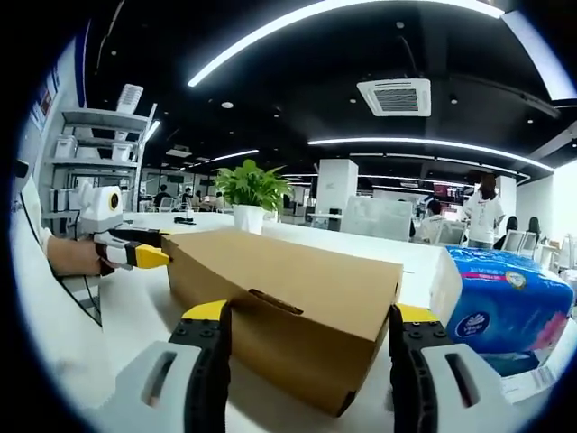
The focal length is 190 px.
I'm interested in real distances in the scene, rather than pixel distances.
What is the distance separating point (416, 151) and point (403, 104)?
2510mm

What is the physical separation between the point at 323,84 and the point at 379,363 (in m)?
3.005

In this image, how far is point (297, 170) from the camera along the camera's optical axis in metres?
5.576

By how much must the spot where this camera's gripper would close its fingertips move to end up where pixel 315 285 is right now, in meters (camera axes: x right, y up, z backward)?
(-0.004, 0.009, 0.000)

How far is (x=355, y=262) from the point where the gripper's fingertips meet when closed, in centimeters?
7.3

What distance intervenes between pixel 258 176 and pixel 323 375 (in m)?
0.820

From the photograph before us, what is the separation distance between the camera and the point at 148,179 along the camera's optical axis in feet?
14.608

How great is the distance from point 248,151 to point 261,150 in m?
0.425

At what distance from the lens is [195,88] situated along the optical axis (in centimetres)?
220.5

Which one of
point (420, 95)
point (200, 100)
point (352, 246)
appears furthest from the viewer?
point (200, 100)

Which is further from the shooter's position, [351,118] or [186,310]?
[351,118]

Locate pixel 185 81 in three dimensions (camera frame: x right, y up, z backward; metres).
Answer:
(-1.882, 2.188, -1.939)

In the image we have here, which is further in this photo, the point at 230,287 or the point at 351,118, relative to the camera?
the point at 351,118

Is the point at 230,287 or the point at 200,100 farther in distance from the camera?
the point at 200,100

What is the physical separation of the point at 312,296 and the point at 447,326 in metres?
0.090

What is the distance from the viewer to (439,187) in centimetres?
281.9

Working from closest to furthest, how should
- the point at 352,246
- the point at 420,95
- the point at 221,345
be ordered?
the point at 221,345 < the point at 352,246 < the point at 420,95

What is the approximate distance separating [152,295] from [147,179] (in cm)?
656.1

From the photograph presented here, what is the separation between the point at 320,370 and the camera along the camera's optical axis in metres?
0.082

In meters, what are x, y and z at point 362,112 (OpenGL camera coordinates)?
(1.033, 1.903, -2.854)

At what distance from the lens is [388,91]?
188.7 cm

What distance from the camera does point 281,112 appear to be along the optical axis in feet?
10.458

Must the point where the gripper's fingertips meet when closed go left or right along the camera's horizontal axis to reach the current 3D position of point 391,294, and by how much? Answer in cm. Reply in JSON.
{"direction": "right", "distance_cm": 5.0}

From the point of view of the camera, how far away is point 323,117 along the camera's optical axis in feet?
10.738

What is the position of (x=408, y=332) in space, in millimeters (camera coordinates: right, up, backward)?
(49, -53, -67)

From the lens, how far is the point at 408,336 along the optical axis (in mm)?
64

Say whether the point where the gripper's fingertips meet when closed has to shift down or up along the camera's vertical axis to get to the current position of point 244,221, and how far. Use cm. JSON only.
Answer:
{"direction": "up", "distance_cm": 4.9}
